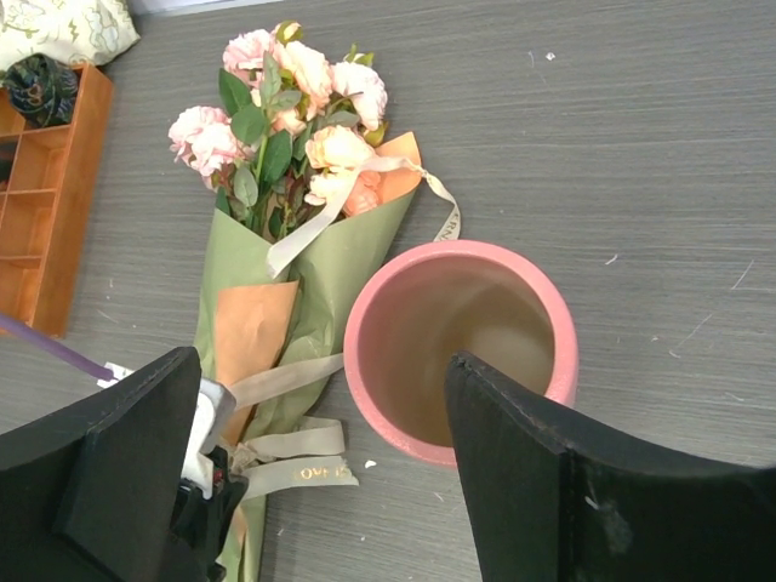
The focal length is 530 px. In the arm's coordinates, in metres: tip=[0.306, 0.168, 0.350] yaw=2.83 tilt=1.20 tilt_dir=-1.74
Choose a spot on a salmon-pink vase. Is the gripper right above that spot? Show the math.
Salmon-pink vase: pixel (461, 296)
Where the gripper would land: (377, 389)
Gap right in the picture ≈ 0.032 m
Gap up in the picture ≈ 0.043 m
Picture right, in the arm's axes = (cos(yaw), sin(yaw)) = (cos(2.83), sin(2.83)) = (-0.952, 0.307)
Picture up, in the arm's axes = (-sin(yaw), cos(yaw)) = (-0.307, -0.952)
Move = gap right · picture right + gap up · picture up = 0.032 · (-0.952, 0.307) + 0.043 · (-0.307, -0.952) = (-0.044, -0.031) m
Goal = tip + move = (0.306, 0.168) + (-0.044, -0.031) = (0.262, 0.137) m
Length of the move = √((-0.044)² + (-0.031)²) = 0.054 m
Lined up (within 0.02 m)? 0.054 ≥ 0.02, so no
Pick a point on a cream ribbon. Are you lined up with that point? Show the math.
Cream ribbon: pixel (286, 249)
Where the gripper would land: (377, 389)
Gap right in the picture ≈ -0.124 m
Gap up in the picture ≈ 0.147 m
Picture right, in the arm's axes = (cos(yaw), sin(yaw)) = (cos(2.83), sin(2.83)) = (-0.952, 0.307)
Picture up, in the arm's axes = (-sin(yaw), cos(yaw)) = (-0.307, -0.952)
Move = gap right · picture right + gap up · picture up = -0.124 · (-0.952, 0.307) + 0.147 · (-0.307, -0.952) = (0.073, -0.178) m
Goal = tip + move = (0.306, 0.168) + (0.073, -0.178) = (0.379, -0.010) m
Length of the move = √(0.073² + (-0.178)²) = 0.192 m
Lined up (within 0.02 m)? 0.192 ≥ 0.02, so no
